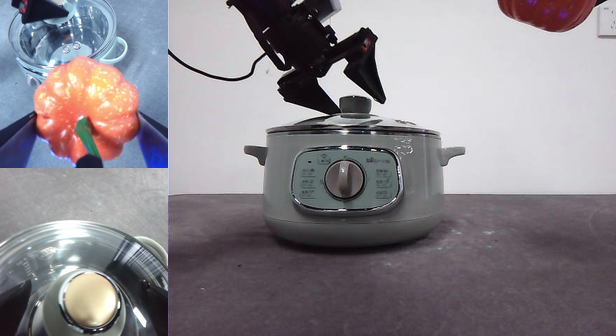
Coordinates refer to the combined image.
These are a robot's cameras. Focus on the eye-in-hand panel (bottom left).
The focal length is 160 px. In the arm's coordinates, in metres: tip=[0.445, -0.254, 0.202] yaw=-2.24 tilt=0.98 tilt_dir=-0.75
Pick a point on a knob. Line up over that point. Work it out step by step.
Knob: at (91, 299)
Where the gripper would land: (85, 284)
Error right in the image ≈ 0.005 m
Error up in the image ≈ -0.015 m
Image right, in the arm's axes = (cos(yaw), sin(yaw)) = (cos(-2.24), sin(-2.24)) = (-0.620, -0.784)
Image up, in the arm's axes = (-sin(yaw), cos(yaw)) = (0.784, -0.620)
Move = error right × image right + error up × image up = 0.005 × (-0.620, -0.784) + (-0.015) × (0.784, -0.620) = (-0.015, 0.005) m
New position = tip + move = (0.445, -0.254) + (-0.015, 0.005) = (0.430, -0.249) m
Distance to move = √((-0.015)² + 0.005²) = 0.016 m
Lined up before moving (within 0.02 m)? 0.016 < 0.02, so yes
